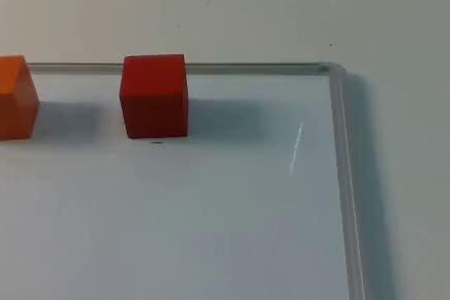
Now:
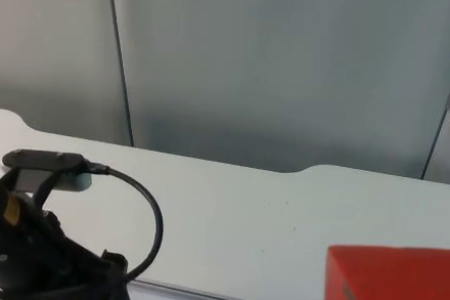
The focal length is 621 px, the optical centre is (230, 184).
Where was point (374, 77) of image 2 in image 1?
out of view
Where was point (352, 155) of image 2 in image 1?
out of view
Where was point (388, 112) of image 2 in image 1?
out of view
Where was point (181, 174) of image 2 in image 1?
out of view
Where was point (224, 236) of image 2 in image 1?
[135, 17]
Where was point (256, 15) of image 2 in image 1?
out of view
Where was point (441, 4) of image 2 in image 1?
out of view
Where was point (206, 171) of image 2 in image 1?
out of view
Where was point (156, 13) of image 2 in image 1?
out of view
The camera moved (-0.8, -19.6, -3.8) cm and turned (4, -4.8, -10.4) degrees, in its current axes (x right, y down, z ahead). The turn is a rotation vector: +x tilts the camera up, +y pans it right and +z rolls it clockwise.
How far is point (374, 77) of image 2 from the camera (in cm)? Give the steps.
In image 1: out of view, so can't triangulate
Depth ≈ 72.3 cm
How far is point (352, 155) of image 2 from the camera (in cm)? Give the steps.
In image 1: out of view, so can't triangulate
Depth ≈ 81.8 cm
